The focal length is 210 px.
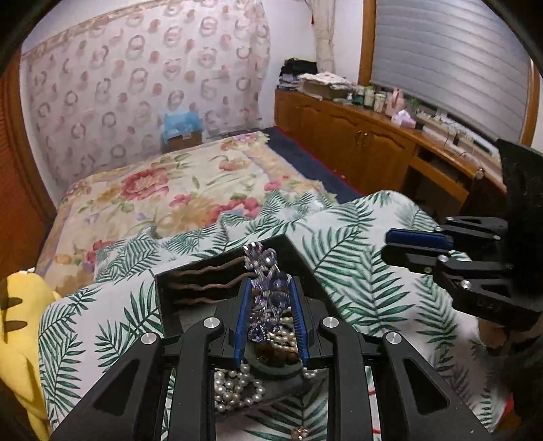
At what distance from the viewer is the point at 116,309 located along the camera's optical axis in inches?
7.00

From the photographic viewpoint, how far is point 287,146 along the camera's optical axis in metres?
1.151

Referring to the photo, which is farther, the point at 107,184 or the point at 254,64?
the point at 254,64

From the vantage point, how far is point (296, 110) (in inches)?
66.51

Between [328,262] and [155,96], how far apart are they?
1908mm

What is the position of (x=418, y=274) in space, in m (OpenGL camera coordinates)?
(0.201, -0.060, -0.228)

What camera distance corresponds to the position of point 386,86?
1.239m

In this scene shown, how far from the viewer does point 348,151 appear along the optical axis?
1.385m

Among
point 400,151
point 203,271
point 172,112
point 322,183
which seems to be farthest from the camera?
point 172,112

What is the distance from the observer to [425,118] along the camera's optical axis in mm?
1055

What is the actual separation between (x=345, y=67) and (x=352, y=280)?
6.753ft

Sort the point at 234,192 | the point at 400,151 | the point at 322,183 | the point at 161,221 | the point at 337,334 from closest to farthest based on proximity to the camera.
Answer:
the point at 337,334 → the point at 161,221 → the point at 234,192 → the point at 322,183 → the point at 400,151

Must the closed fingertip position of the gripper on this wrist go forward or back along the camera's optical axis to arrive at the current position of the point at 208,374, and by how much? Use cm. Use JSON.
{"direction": "back", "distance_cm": 7.4}

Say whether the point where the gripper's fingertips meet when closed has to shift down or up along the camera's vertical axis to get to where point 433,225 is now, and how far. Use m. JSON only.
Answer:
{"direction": "up", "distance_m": 0.045}

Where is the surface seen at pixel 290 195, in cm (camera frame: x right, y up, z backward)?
(7.2, 13.5, -78.9)

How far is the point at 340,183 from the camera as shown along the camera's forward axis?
35.36 inches

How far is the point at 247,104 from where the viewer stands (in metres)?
1.742

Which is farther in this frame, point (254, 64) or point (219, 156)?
point (254, 64)

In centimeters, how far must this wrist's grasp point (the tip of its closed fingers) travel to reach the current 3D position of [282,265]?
7.1

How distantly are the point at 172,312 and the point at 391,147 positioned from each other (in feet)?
4.470

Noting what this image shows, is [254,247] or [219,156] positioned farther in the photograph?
[219,156]

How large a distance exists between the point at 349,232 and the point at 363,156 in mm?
1246

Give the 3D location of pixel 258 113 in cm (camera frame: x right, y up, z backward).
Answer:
(-13.5, 117.1, -185.6)

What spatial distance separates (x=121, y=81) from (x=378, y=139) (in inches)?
79.04

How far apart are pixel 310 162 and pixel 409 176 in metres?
0.690

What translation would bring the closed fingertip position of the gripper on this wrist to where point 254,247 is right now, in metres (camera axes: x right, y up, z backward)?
(-0.011, 0.024, -0.012)

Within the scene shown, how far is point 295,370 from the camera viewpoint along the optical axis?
0.145 m
